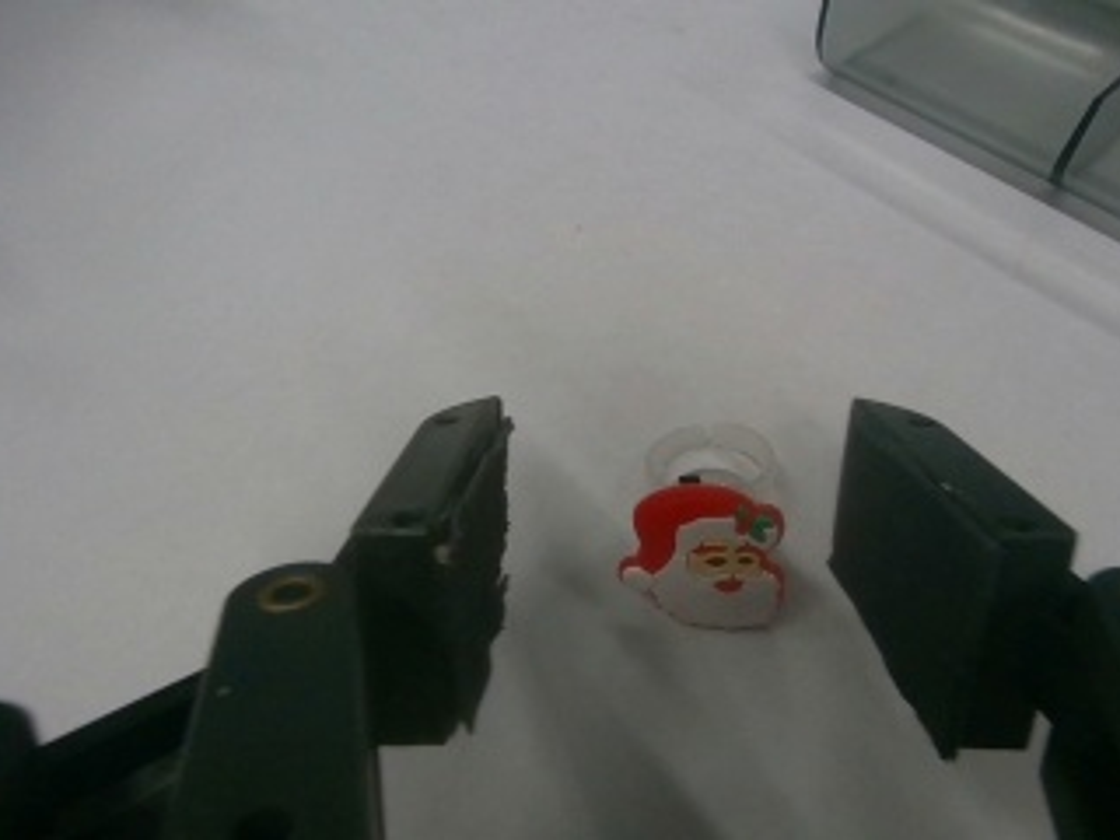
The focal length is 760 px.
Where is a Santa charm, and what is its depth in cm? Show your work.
Pixel: (705, 568)
Edge pixels: (635, 530), (781, 579)
Size in pixels = √((781 − 635)² + (579 − 530)²) = 154 px
True size ≈ 2.1 cm
Depth = focal length × true size / size in pixels = 760 × 2.1 / 154 = 10.4 cm
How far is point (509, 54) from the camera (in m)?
0.20
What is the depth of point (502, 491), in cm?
9.1
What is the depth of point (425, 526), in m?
0.07
